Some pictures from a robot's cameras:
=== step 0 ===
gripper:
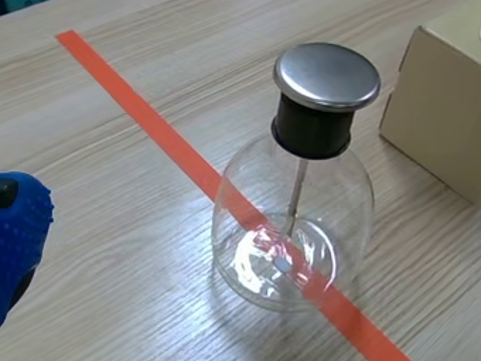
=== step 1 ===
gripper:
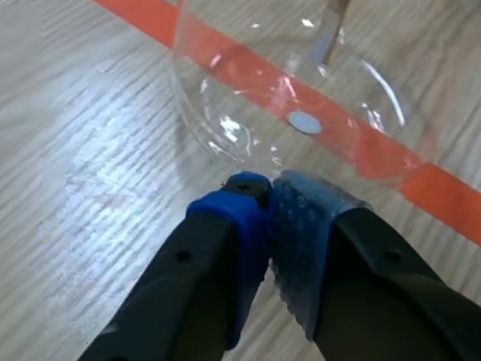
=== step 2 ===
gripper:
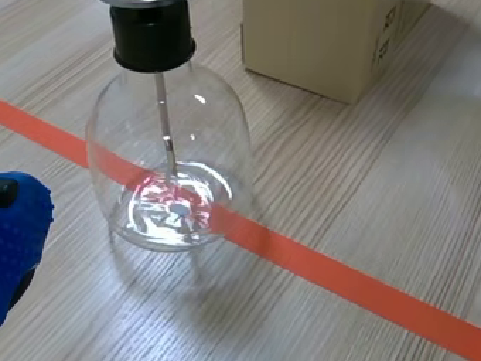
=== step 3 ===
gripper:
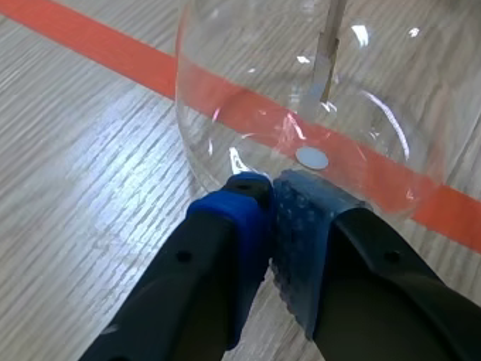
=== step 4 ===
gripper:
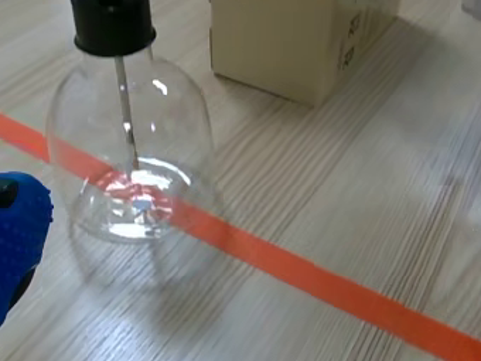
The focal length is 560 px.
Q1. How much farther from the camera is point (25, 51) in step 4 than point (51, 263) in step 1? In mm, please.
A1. 319 millimetres

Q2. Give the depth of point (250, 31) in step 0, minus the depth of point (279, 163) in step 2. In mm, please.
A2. 157 millimetres

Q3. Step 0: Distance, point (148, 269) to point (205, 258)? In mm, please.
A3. 38 millimetres

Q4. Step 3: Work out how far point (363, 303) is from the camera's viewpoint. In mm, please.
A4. 105 millimetres

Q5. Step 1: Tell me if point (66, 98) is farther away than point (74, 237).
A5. yes

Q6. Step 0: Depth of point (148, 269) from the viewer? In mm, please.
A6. 357 millimetres

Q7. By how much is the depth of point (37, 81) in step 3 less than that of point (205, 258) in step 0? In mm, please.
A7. 141 millimetres

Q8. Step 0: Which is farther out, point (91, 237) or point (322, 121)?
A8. point (91, 237)

